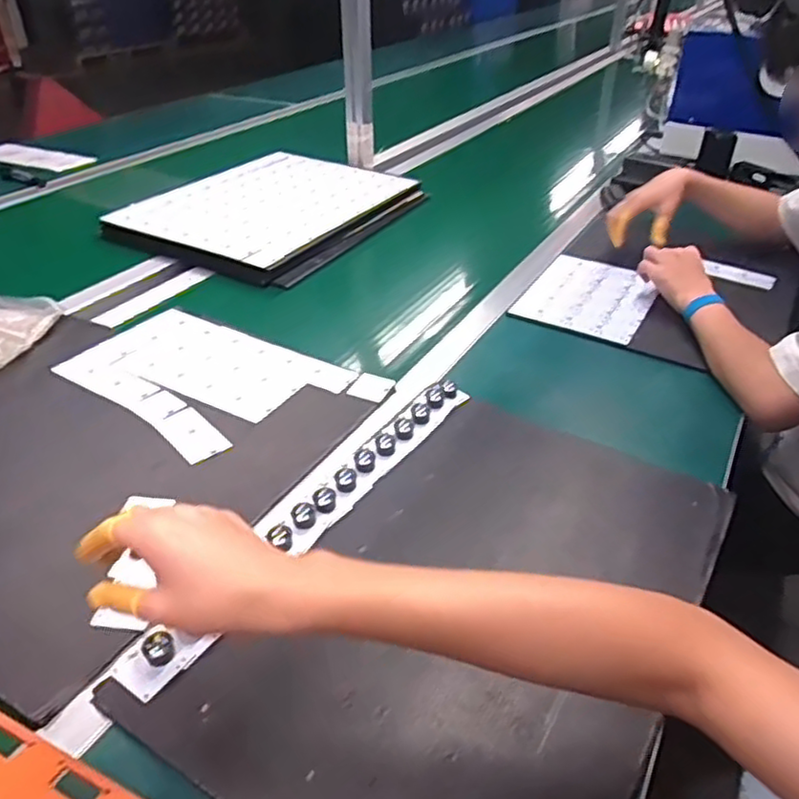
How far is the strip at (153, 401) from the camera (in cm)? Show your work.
Edges: (73, 357), (218, 454)
Actual size ≈ 20.1 cm
Apparent size = √((218 − 73)² + (454 − 357)²) = 174 px
Focal length ≈ 680 px
Depth = focal length × actual size ÷ apparent size = 680 × 20.1 ÷ 174 = 78.6 cm
